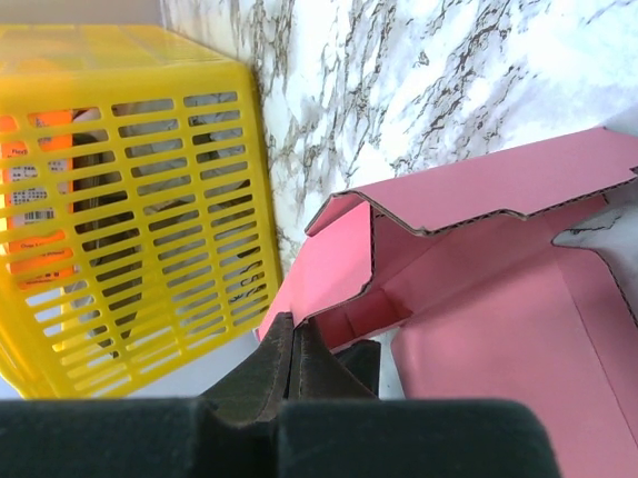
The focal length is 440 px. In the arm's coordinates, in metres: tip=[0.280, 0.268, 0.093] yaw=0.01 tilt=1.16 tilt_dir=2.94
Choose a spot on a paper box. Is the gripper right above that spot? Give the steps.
Paper box: at (442, 254)
Where the gripper would land: (474, 266)
Error right in the image ≈ -0.016 m
Error up in the image ≈ -0.005 m, after correcting for the viewing angle (in raw pixels, the point is above the landing spot)
Image right, in the arm's axes = (cos(yaw), sin(yaw)) = (cos(0.01), sin(0.01)) = (1.000, 0.010)
Image up, in the arm's axes = (-sin(yaw), cos(yaw)) = (-0.010, 1.000)
Move = error right × image right + error up × image up = -0.016 × (1.000, 0.010) + (-0.005) × (-0.010, 1.000) = (-0.016, -0.005) m
Goal = tip + move = (0.280, 0.268) + (-0.016, -0.005) = (0.264, 0.263) m
Length of the move = √((-0.016)² + (-0.005)²) = 0.017 m
Lined up (within 0.02 m)? 0.017 < 0.02, so yes
